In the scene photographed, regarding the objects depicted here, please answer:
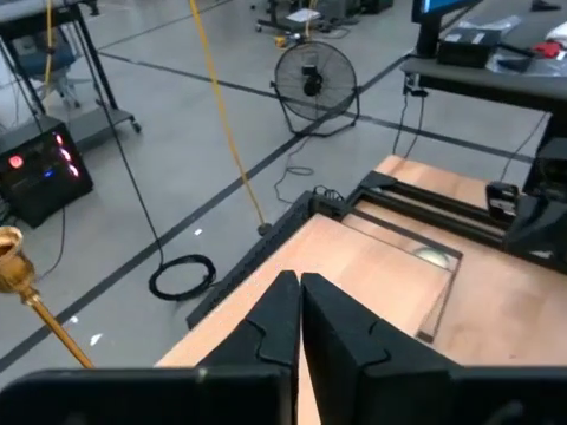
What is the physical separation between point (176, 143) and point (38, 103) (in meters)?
1.10

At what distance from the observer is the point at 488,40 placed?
0.89 m

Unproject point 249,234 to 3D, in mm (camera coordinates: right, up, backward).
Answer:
(-183, -118, -2038)

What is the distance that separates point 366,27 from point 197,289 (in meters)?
3.92

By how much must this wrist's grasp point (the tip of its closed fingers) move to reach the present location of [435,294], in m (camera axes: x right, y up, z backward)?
(0.168, -0.073, -0.334)

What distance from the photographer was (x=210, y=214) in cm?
219.9

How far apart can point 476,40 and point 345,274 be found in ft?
2.36

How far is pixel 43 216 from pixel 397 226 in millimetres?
2314

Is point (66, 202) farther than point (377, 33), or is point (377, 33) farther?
point (377, 33)

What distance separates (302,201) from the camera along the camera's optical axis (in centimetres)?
123.7

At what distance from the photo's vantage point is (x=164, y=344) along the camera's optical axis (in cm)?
157.2

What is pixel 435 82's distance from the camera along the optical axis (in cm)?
95.0

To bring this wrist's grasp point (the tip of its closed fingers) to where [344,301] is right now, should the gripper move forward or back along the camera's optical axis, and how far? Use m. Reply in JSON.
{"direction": "back", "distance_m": 0.025}

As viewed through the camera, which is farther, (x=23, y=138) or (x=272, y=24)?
(x=272, y=24)

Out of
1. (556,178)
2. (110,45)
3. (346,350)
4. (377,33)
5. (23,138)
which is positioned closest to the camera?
(346,350)

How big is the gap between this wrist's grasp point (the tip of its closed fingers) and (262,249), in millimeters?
1021

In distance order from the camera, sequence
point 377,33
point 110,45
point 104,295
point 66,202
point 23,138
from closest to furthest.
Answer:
point 104,295 → point 23,138 → point 66,202 → point 377,33 → point 110,45

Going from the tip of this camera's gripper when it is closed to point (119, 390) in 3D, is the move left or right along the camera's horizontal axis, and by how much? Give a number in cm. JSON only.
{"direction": "left", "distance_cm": 1.8}

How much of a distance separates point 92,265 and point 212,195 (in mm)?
785

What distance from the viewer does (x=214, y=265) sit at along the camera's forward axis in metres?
1.89

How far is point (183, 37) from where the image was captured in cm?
490.8

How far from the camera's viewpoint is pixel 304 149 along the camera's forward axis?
263.3 cm

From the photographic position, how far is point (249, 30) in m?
4.82

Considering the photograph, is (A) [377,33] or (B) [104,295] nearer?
(B) [104,295]

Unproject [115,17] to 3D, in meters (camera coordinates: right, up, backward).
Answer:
(-2.640, 3.061, -5.814)

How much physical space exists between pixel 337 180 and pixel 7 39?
2.18 metres

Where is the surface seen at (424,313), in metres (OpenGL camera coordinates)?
(0.154, -0.111, -0.427)
